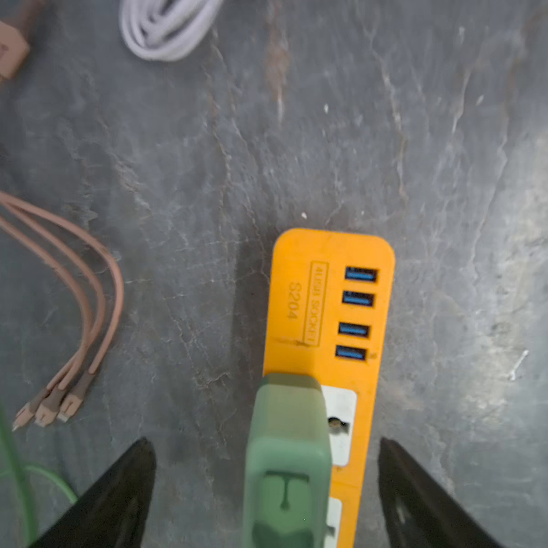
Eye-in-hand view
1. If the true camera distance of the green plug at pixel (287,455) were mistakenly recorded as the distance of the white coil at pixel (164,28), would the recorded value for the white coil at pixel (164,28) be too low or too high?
too low
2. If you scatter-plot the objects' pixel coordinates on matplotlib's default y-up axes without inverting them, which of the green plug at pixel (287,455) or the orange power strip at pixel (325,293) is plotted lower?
the orange power strip
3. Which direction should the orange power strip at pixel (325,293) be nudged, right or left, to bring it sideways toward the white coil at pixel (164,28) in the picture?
left
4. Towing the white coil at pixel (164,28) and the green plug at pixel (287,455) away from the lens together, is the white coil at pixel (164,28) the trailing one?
no
